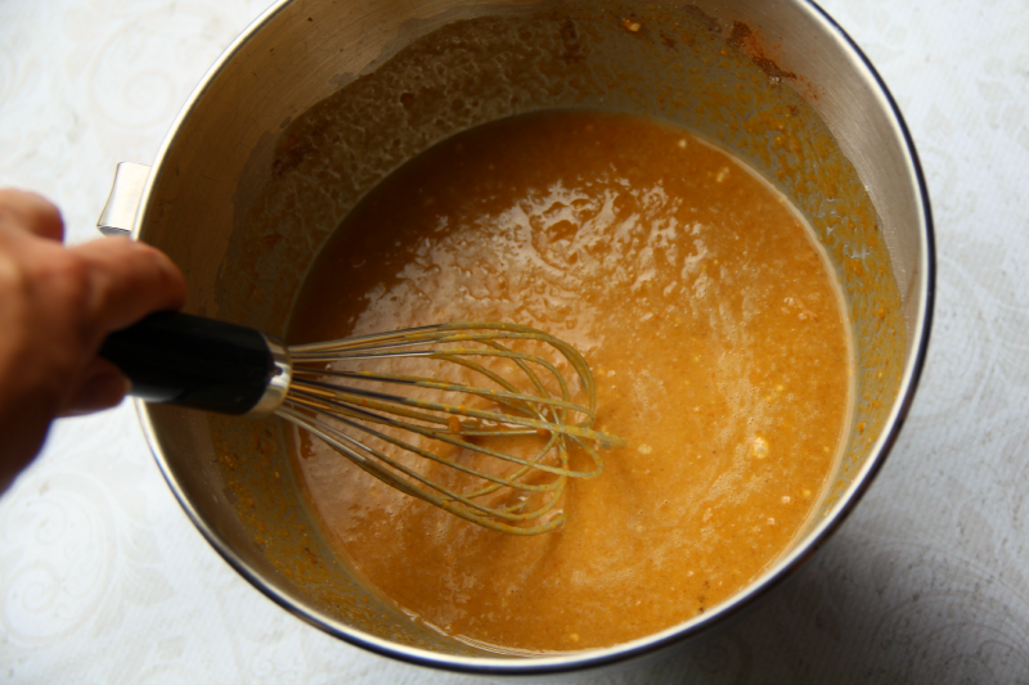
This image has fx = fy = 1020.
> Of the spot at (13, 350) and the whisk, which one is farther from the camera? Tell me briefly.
The whisk is further away.
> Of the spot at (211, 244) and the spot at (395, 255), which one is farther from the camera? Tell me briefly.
The spot at (395, 255) is further away.
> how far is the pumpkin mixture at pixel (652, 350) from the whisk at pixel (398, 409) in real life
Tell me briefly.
My estimate is 9.9 cm.
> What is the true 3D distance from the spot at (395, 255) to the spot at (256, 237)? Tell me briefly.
Best guess: 5.6 cm.
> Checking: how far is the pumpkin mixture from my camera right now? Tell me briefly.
36.9 cm.
